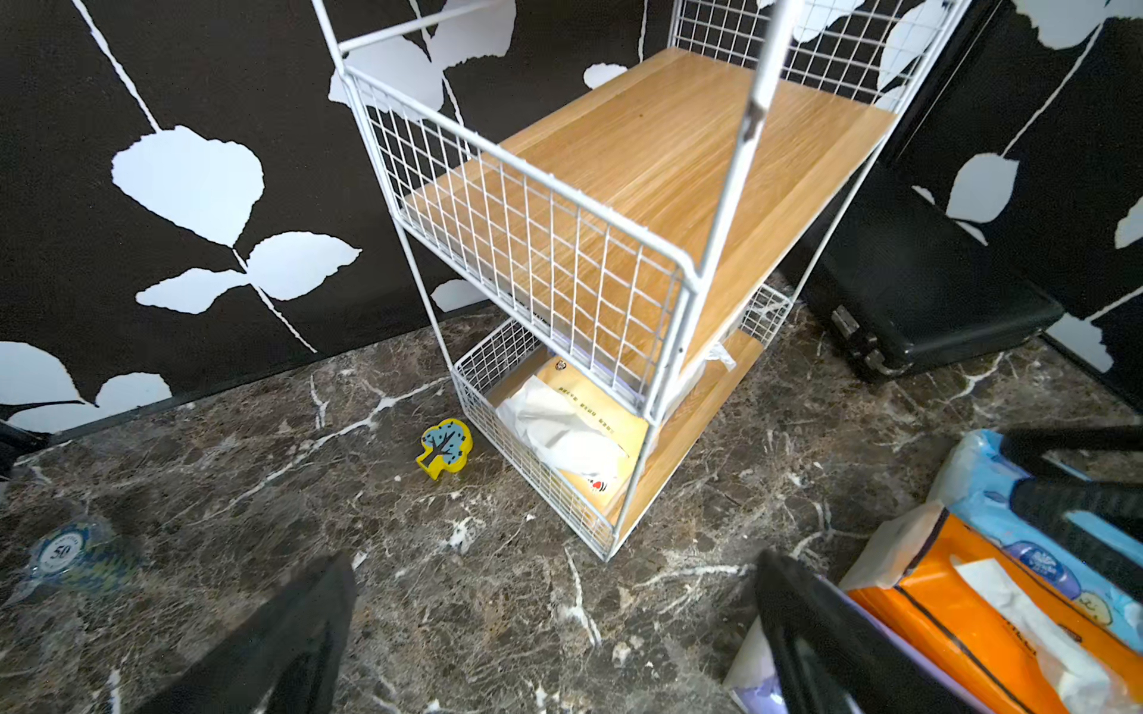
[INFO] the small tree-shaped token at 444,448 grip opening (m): 0.056
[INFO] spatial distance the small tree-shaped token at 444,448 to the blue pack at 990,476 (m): 0.489
